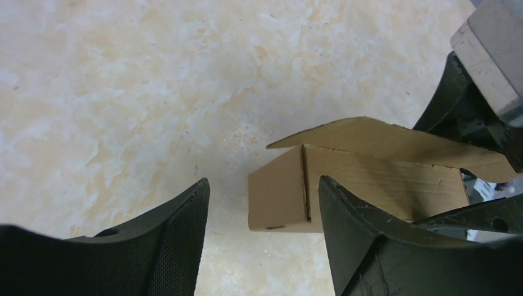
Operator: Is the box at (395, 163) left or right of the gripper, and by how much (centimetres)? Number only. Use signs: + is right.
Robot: +10.1
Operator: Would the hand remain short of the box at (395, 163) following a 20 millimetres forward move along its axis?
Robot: yes
